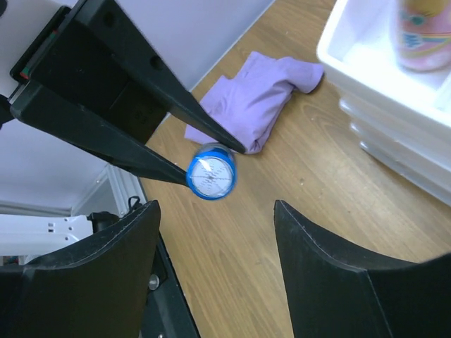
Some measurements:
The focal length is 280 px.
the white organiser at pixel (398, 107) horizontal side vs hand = right
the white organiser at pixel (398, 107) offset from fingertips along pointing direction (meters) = 0.083
